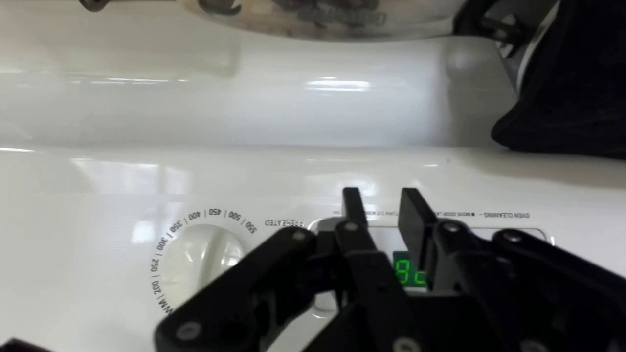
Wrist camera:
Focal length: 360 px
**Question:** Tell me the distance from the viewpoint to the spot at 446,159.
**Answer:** 238 millimeters.

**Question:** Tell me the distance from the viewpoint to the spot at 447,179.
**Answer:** 233 millimeters.

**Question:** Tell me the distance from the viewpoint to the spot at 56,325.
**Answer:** 209 millimeters.

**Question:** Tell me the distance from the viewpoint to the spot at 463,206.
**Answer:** 228 millimeters.

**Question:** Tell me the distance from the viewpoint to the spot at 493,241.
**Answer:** 123 millimeters.

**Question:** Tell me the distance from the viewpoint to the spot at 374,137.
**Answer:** 328 millimeters.

